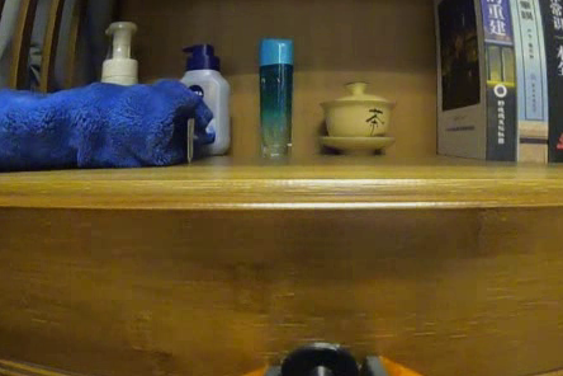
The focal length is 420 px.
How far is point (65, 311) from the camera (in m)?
0.144
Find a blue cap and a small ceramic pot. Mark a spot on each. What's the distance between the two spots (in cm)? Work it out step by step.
Blue cap: at (278, 46), depth ≈ 41.8 cm
Small ceramic pot: at (356, 113), depth ≈ 42.7 cm
Offset across the image ≈ 12.1 cm
Depth offset = 42.7 - 41.8 = 0.9 cm
Distance = √(offset across the image² + depth offset²) = √(12.1² + 0.9²) = 12.1 cm
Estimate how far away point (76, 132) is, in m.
0.219
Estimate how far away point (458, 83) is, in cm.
42.7
